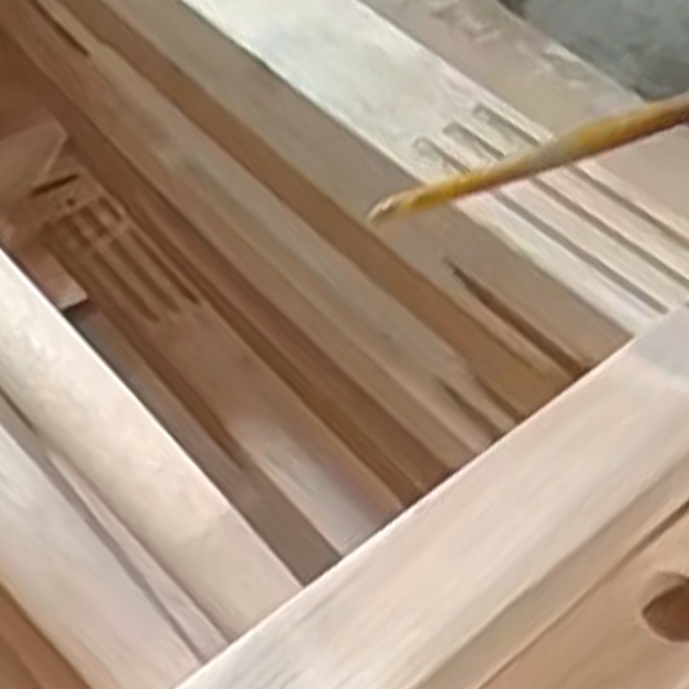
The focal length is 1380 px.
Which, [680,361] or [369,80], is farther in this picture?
[369,80]

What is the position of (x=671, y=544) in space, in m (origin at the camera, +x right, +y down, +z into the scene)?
(0.080, 0.049, 0.338)

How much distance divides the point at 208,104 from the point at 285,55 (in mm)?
86

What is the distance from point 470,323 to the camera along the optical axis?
43.1 cm

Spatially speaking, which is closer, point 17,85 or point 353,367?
point 353,367

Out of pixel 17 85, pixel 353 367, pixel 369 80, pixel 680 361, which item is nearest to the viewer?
pixel 680 361

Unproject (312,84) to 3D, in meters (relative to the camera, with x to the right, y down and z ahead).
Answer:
(-0.009, -0.077, 0.407)

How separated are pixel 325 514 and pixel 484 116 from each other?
0.281 m

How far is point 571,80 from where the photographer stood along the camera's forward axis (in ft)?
3.461

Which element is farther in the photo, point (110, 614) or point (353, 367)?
point (353, 367)

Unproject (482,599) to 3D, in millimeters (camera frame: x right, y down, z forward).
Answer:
(29, 53, 289)

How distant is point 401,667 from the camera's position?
0.279 meters

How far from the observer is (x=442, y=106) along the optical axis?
0.401m

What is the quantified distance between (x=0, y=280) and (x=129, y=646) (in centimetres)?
13.6

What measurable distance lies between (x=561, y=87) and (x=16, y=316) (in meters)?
0.745

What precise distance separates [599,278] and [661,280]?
0.053 ft

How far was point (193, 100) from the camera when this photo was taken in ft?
1.655

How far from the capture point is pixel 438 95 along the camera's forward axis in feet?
1.327

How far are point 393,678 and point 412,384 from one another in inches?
8.55

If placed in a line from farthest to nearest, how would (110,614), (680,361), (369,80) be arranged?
(369,80), (680,361), (110,614)

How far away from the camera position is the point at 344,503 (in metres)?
0.637

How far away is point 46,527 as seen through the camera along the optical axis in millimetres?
302

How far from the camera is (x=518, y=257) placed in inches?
14.37
